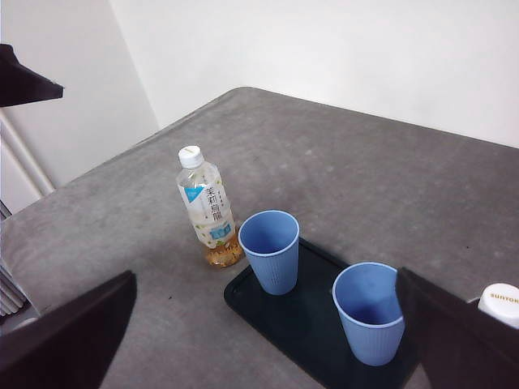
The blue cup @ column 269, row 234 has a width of 71 mm.
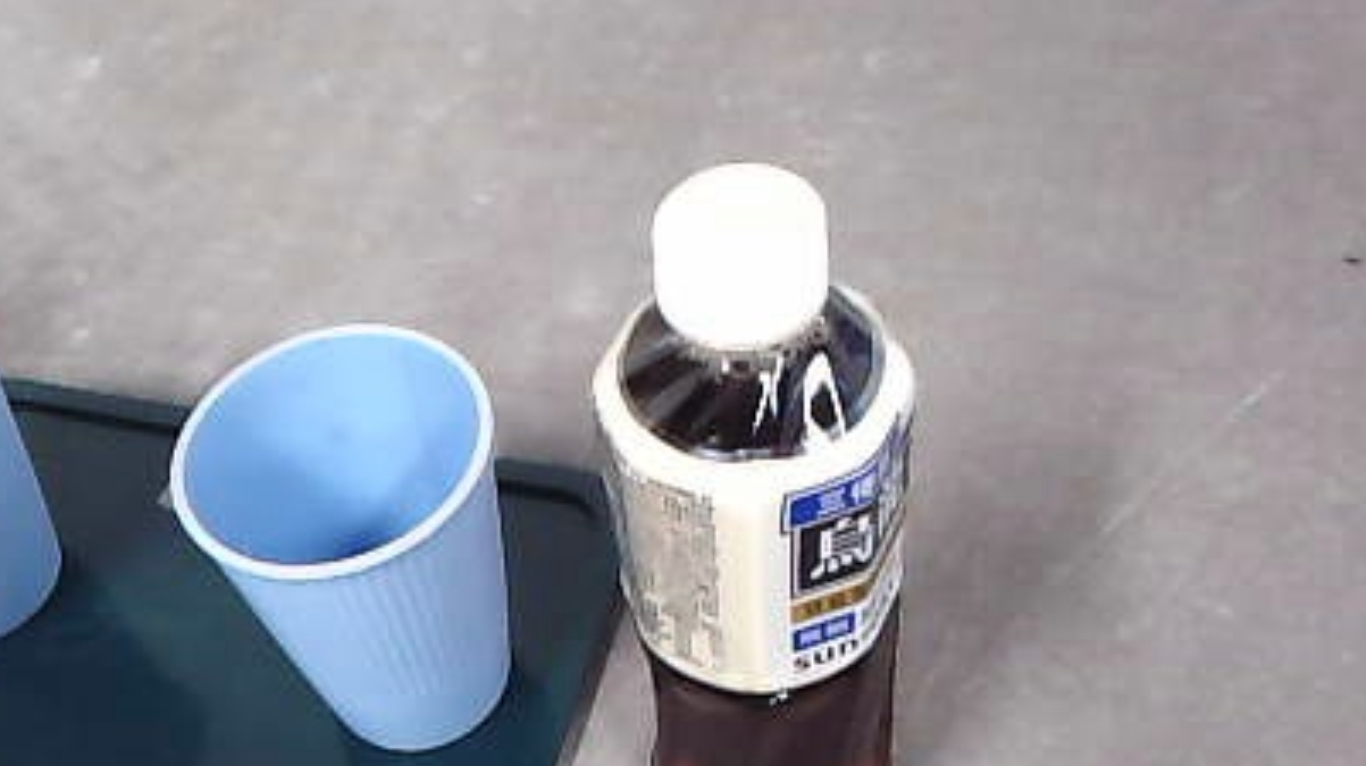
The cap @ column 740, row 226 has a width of 30 mm.
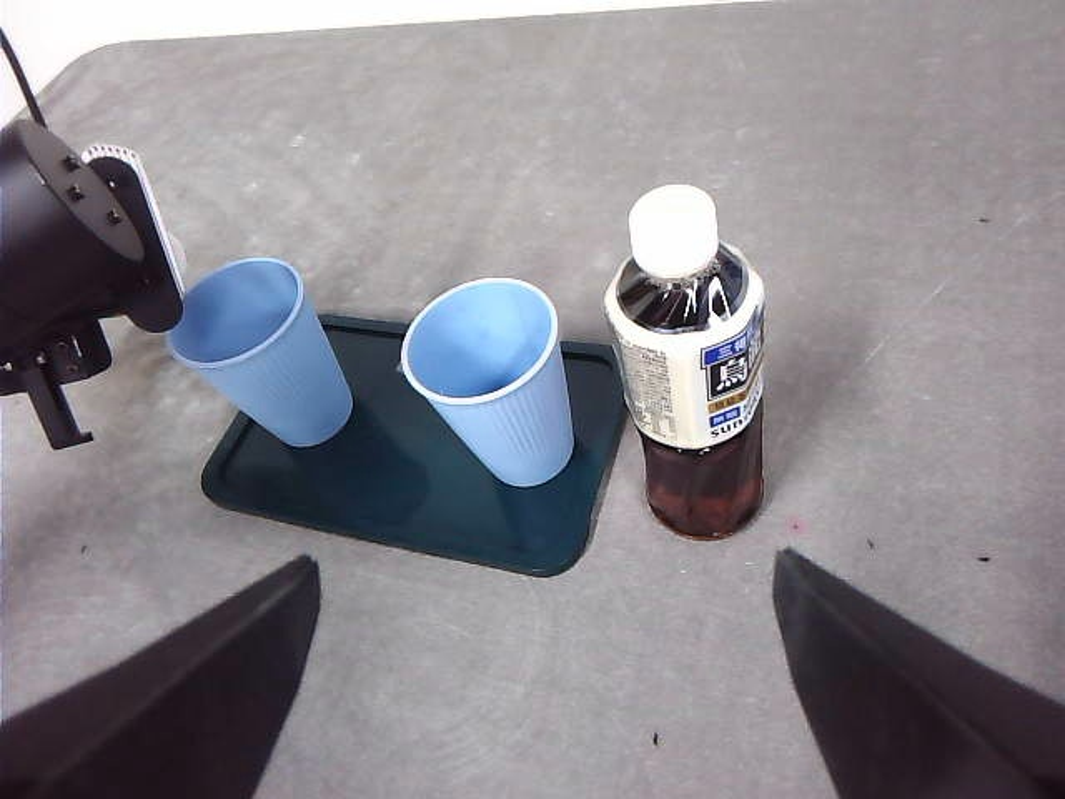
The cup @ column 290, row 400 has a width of 76 mm.
